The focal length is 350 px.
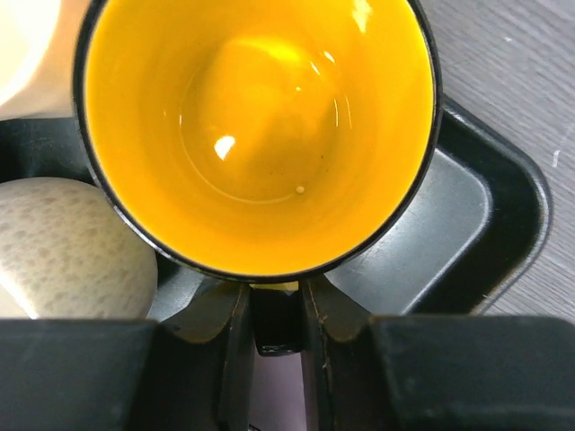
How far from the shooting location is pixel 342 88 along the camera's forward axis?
12.9 centimetres

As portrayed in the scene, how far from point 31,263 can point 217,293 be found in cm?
7.2

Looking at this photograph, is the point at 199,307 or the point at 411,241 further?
the point at 411,241

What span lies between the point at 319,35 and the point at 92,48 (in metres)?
0.070

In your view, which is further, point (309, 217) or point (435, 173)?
point (435, 173)

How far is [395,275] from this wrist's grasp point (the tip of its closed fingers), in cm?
7.5

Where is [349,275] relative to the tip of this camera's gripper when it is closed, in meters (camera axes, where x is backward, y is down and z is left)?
(-0.042, 0.012, -0.039)

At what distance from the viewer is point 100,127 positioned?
0.288 ft

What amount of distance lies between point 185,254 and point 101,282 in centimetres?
6.9

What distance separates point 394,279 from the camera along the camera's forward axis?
189mm

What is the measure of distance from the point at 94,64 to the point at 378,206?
0.081 metres

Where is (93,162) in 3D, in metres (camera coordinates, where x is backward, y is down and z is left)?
(-0.085, -0.014, 0.046)

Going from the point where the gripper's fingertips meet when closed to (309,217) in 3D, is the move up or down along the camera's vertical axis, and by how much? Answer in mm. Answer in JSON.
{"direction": "up", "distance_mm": 18}

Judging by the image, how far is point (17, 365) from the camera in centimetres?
3.2

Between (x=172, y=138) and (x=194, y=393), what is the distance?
0.311 feet

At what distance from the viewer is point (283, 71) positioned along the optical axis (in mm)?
134

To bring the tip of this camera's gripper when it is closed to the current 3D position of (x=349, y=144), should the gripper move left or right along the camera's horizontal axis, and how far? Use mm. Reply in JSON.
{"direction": "right", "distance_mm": 27}

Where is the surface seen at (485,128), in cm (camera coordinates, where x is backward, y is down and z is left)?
(-14.2, -3.7, -8.2)

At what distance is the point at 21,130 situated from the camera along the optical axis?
0.187 m

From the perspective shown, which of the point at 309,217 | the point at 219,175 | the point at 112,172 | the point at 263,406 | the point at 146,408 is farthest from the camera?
the point at 263,406

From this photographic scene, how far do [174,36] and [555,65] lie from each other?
15.9cm

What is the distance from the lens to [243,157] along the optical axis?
0.146 meters

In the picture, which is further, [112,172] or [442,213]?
[442,213]

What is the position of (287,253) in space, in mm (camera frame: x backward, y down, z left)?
(-107, 10, -1)

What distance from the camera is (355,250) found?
9.5 centimetres

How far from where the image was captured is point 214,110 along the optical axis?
13.8cm

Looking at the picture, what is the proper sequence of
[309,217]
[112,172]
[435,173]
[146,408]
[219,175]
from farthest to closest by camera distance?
[435,173]
[219,175]
[309,217]
[112,172]
[146,408]
